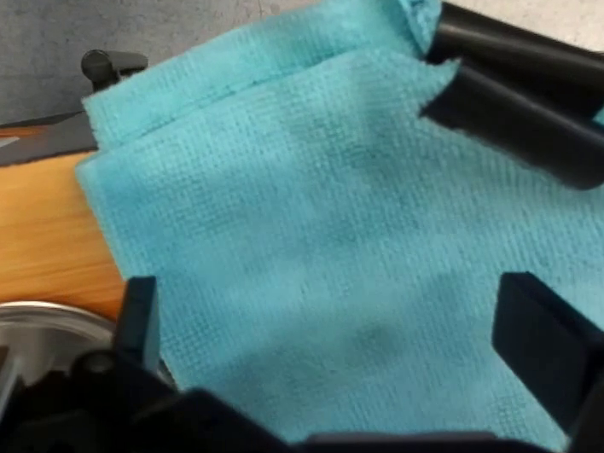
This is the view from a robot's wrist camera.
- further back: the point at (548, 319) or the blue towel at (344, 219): the blue towel at (344, 219)
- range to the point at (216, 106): 19.5 centimetres
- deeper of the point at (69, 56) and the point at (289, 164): the point at (69, 56)
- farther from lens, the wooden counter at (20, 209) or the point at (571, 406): the wooden counter at (20, 209)
